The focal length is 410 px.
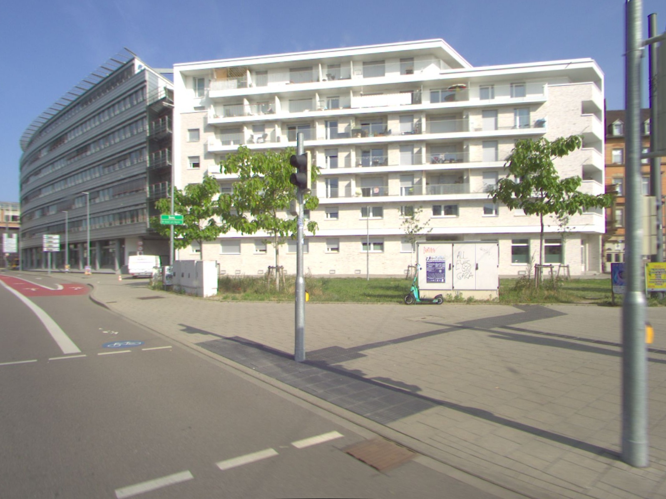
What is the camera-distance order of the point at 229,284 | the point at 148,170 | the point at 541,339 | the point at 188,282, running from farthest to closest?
the point at 148,170
the point at 229,284
the point at 188,282
the point at 541,339

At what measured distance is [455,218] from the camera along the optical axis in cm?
3852

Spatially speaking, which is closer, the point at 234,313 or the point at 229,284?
the point at 234,313

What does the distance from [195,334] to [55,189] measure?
70426mm

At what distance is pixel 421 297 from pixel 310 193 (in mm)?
8145

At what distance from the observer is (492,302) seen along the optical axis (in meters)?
13.0

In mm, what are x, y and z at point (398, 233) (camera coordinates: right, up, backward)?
(6253, 1452, -39200)

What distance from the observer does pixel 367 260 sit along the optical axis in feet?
132

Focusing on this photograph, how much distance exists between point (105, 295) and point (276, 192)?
28.2ft

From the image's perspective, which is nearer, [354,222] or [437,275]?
[437,275]

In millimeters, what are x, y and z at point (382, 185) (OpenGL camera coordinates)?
(4888, 6047, -40327)

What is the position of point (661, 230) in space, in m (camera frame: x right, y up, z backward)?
(2.59, 0.15, -3.30)

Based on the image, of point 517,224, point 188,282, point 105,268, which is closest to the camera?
point 188,282

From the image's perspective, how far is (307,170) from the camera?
6130mm

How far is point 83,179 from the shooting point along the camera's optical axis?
57.1 meters

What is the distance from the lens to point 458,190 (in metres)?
38.8

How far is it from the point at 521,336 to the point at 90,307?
13.1 m

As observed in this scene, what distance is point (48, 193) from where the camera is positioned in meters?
67.7

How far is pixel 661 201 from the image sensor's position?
332 centimetres

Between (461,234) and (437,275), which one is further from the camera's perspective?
(461,234)

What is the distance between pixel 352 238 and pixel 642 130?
37.2 m

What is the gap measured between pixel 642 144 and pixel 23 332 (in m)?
11.0

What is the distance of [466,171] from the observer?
38.5 m
